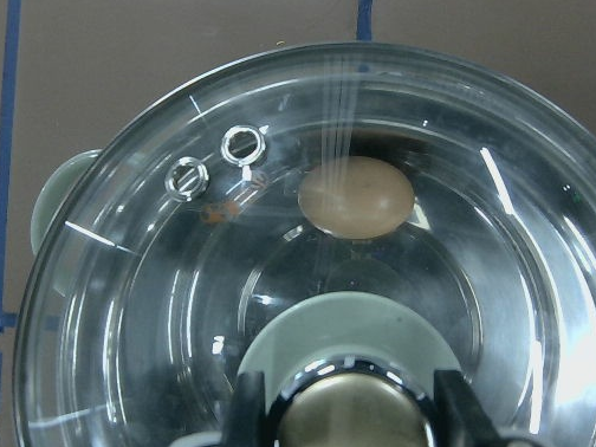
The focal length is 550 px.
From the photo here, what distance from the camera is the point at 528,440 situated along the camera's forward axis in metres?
0.113

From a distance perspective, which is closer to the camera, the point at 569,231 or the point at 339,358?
the point at 339,358

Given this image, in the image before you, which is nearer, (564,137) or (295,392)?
(295,392)

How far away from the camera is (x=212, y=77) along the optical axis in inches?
7.94

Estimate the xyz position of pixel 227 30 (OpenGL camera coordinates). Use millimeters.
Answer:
(-46, 127, -355)

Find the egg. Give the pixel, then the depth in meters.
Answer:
(355,195), 0.279 meters

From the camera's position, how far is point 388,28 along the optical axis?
13.31 inches

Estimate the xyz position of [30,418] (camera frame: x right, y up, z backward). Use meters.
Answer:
(-0.097, -0.071, -0.203)

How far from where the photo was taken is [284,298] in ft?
1.008

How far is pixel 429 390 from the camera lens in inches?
6.04

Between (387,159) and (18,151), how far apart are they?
0.264m

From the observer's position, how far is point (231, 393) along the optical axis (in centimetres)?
26.9

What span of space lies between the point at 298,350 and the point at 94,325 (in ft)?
0.333

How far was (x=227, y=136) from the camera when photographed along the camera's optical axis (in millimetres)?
220

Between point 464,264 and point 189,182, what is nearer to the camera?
point 189,182

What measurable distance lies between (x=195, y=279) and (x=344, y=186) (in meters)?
0.087

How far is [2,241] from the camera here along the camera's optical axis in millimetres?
383
